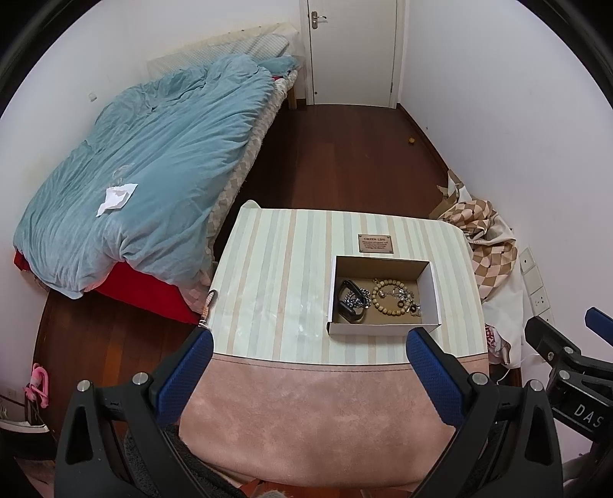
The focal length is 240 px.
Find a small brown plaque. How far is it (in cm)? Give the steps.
Location: (376, 244)
Edge pixels: (358, 243), (392, 244)
Size in pixels = sqrt((392 - 358)**2 + (244 - 243)**2) = 34 px
Physical size ~ 7.6 cm
Distance = focal length * physical size / size in pixels = 240 * 7.6 / 34 = 53.6 cm
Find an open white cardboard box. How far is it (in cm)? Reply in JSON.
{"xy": [383, 329], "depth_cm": 34.4}
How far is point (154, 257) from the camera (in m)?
0.409
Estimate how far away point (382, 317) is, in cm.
40.6
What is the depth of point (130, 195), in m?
0.398
